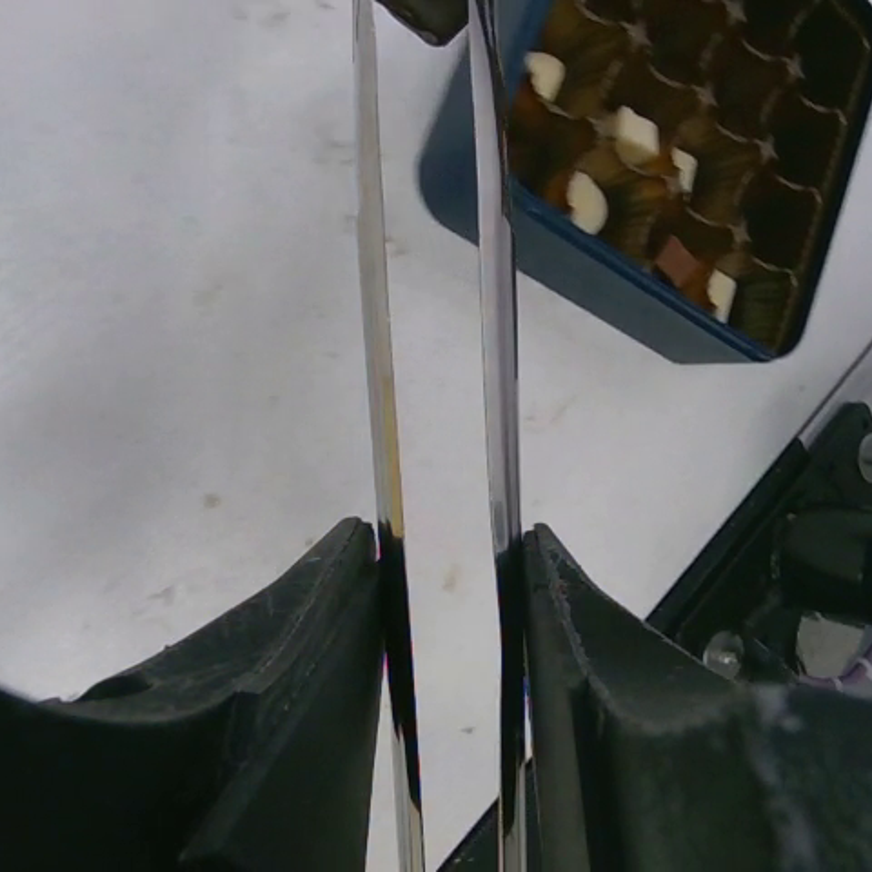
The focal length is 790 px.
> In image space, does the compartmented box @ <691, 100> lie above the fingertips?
Yes
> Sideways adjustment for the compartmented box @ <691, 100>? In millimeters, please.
Right: 95 millimeters
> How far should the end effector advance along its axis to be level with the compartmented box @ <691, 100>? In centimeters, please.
24.7 centimeters
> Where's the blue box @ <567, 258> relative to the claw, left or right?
Right
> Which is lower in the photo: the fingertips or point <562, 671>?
Point <562, 671>
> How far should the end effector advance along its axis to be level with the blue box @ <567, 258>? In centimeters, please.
17.8 centimeters
